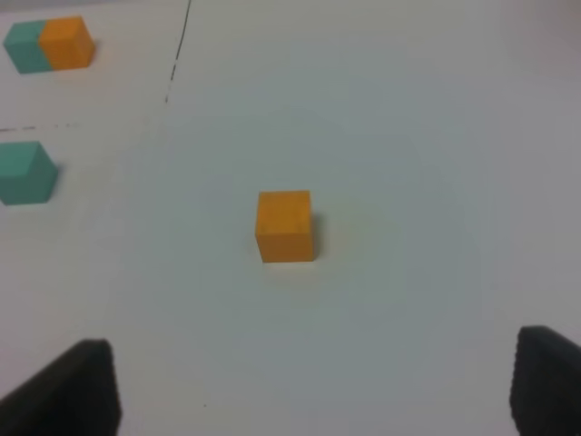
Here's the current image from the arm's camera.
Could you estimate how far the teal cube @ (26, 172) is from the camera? Maybe 46.4 centimeters.
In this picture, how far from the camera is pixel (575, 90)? Maybe 52.9 centimeters.
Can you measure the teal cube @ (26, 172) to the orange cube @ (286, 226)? Looks like 23.1 centimeters.
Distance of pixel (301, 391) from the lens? Looks like 36.7 centimeters.
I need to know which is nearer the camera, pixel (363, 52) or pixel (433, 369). Pixel (433, 369) is closest.
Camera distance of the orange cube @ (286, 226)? Close to 40.4 centimeters.
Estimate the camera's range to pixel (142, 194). Around 49.5 centimeters.
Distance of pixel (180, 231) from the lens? Close to 46.4 centimeters.
